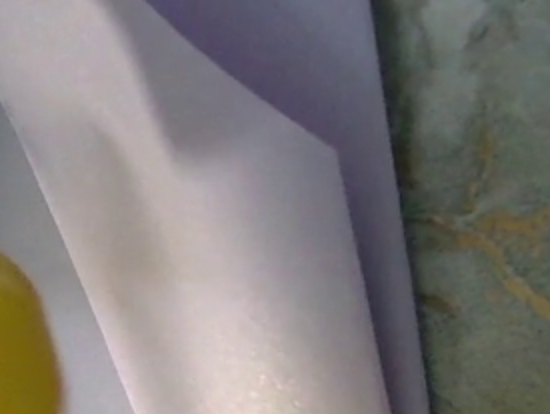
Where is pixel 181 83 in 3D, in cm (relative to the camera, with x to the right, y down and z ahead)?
(-1.0, -1.2, 8.2)

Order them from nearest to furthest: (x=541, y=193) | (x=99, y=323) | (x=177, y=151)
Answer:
(x=541, y=193) < (x=177, y=151) < (x=99, y=323)

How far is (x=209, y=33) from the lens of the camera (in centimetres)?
8.0

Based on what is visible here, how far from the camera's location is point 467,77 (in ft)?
0.207

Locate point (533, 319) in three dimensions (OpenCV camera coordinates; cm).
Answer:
(2.0, 0.9, 6.1)

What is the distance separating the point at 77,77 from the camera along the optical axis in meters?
0.096

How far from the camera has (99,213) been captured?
3.86 inches

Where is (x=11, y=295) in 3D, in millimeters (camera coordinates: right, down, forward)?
(-21, 7, 62)

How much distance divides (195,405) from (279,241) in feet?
0.086

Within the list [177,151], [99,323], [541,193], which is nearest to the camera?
[541,193]

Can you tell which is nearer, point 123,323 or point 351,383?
point 351,383

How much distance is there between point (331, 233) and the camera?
0.231 ft

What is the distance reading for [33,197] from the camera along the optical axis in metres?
0.112

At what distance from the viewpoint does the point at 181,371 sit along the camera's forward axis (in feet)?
0.295

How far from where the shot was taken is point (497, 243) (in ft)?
0.206

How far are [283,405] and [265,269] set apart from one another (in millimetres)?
14

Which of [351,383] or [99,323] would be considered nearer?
[351,383]

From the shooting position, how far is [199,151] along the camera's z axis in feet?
0.263

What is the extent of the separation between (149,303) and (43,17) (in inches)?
1.51

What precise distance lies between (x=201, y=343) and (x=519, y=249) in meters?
0.038

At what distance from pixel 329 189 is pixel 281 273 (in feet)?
0.034

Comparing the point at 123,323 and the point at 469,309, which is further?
the point at 123,323
